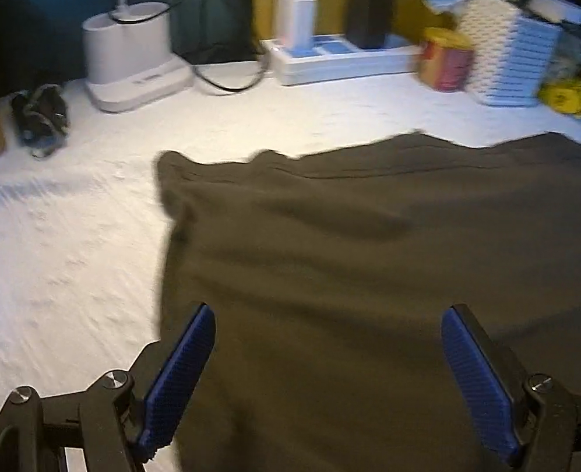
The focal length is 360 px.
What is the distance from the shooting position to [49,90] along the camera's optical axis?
261mm

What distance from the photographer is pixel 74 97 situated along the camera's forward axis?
29.9cm

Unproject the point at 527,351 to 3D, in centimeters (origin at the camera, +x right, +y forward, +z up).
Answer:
(12.6, 15.7, -6.5)

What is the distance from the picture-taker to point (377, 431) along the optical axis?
0.445 feet

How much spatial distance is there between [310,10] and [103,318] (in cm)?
31.4

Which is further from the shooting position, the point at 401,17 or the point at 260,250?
the point at 401,17

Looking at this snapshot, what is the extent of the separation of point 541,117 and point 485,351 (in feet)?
1.32

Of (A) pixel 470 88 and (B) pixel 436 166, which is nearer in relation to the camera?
(B) pixel 436 166

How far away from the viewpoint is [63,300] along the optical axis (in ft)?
0.56

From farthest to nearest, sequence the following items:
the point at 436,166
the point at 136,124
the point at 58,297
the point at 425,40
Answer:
the point at 425,40, the point at 136,124, the point at 436,166, the point at 58,297

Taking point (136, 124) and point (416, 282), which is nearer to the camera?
point (416, 282)

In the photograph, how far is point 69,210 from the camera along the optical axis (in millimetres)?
210

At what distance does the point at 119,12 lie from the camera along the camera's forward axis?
27.2 cm

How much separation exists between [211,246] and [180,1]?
279 millimetres

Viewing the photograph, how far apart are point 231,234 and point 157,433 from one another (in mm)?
135

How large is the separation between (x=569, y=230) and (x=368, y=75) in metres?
0.26

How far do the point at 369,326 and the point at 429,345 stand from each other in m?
0.03

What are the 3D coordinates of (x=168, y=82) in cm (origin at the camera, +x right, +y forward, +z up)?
(-11.9, 30.4, 14.2)

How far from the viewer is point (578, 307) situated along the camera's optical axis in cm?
17.2

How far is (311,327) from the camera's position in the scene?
165mm

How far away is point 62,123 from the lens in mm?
240

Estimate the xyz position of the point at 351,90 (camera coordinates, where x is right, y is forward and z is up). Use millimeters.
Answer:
(60, 337, 147)

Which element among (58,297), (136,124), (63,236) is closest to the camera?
(58,297)
